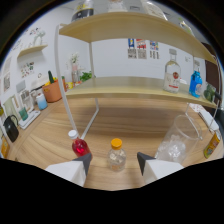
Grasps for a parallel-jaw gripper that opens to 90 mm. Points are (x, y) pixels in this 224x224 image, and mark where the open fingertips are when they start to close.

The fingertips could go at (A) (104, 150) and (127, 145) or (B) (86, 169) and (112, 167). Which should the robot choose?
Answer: A

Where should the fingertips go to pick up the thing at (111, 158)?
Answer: [[104, 152], [129, 154]]

